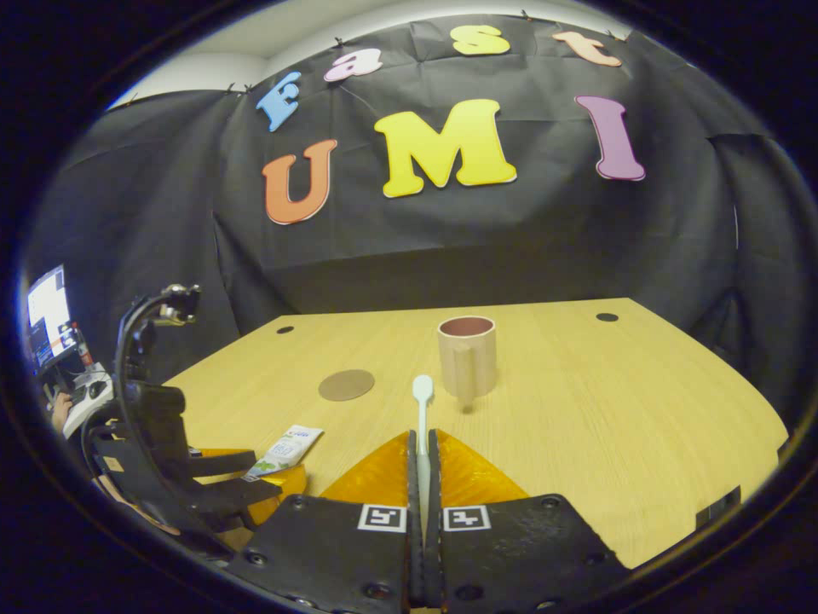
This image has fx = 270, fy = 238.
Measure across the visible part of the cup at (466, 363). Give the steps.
True size ≈ 6.9 cm
Edges: (441, 363), (496, 363)
Size in the image = 496 - 441 = 55 px
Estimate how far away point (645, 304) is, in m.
0.580
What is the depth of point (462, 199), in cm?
62.3
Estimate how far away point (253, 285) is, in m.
0.865
